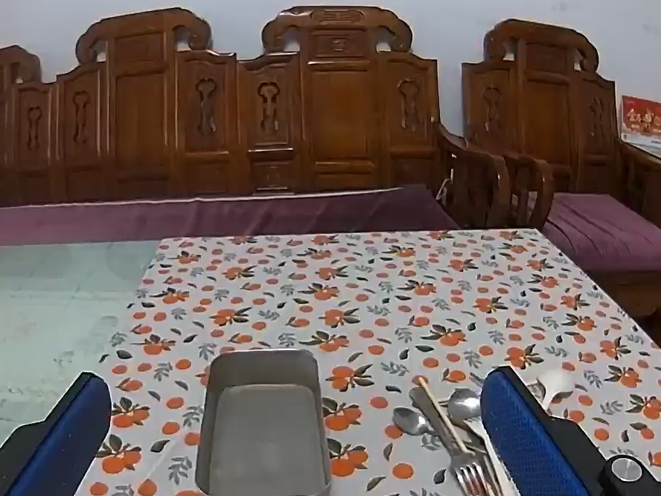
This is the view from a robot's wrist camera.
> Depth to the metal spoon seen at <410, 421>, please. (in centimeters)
48.2 cm
